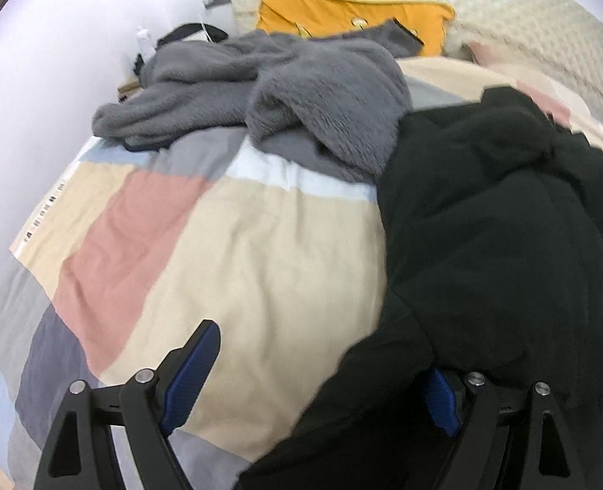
Input: From where this photo was taken, how far away is the spot at pixel x=145, y=139? Tell me briefly.
Output: The estimated depth of the spot at pixel x=145, y=139 from the camera is 13.4 in.
Input: Determine whether the grey fleece garment @ x=278, y=87 is located at a distance greater than 22 in from the camera. True or false?
Output: False
Input: Distance between the spot at pixel x=260, y=320 and the grey fleece garment @ x=278, y=87 please
Tell me briefly.
Output: Straight-line distance, the spot at pixel x=260, y=320 to the grey fleece garment @ x=278, y=87: 8.9 in.
